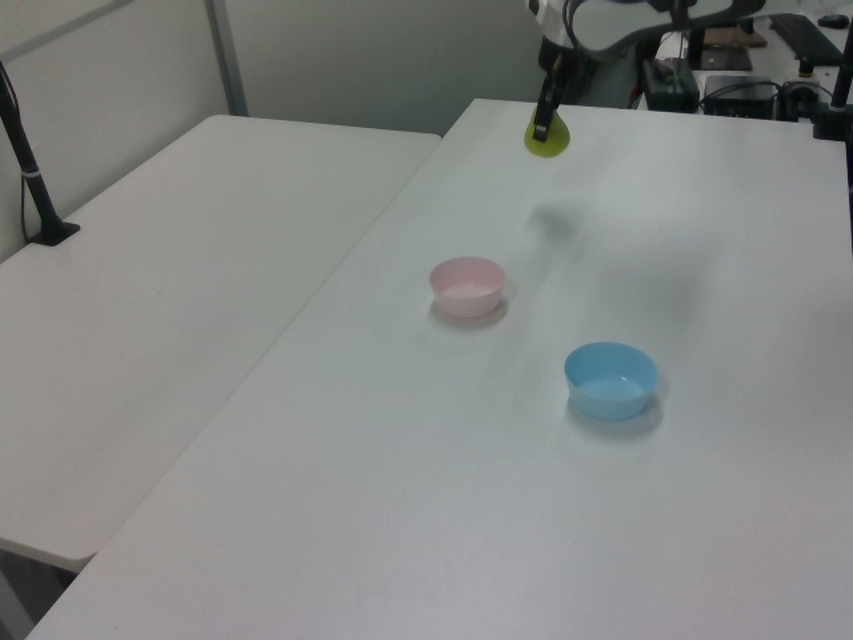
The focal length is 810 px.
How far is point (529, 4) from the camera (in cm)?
125.8
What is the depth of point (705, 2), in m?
0.98
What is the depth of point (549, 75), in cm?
126.6
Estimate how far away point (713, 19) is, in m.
0.99
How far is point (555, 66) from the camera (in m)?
1.25
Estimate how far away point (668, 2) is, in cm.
100.3
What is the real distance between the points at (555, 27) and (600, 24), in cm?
15.8
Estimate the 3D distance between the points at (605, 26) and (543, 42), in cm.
20.8
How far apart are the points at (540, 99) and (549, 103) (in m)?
0.02
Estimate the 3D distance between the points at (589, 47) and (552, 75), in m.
0.18
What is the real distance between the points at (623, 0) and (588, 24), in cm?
5.3
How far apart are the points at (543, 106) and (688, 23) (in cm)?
30.6
